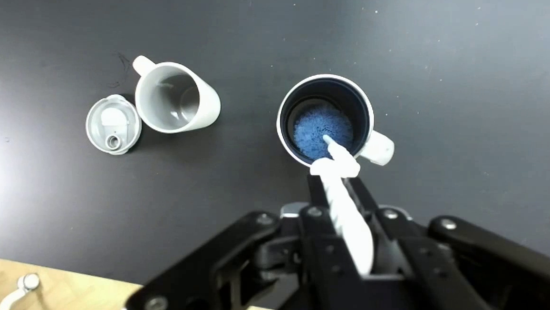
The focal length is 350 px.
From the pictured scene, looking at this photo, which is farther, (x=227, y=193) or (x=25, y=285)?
(x=25, y=285)

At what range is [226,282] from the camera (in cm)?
9.6

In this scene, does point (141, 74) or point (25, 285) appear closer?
point (141, 74)

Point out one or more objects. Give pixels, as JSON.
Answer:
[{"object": "cup", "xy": [327, 85]}]

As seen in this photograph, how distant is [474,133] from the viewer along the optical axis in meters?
0.526

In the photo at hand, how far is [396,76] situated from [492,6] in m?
0.163

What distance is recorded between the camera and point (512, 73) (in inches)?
20.31

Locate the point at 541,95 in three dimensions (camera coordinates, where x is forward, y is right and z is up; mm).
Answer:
(515, 388, 87)

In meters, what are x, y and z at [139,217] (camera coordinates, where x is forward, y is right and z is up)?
(0.576, -0.226, -0.105)

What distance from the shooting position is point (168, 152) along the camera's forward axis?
564mm

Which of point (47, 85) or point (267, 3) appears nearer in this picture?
point (267, 3)

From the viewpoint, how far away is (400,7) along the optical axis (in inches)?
20.49

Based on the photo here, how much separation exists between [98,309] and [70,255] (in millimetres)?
1060

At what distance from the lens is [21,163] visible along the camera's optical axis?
0.585 m

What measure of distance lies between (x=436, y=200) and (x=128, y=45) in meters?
0.539

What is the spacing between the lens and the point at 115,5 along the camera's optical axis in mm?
551

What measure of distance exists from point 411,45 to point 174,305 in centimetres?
53.3

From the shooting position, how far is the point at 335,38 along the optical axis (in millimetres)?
531
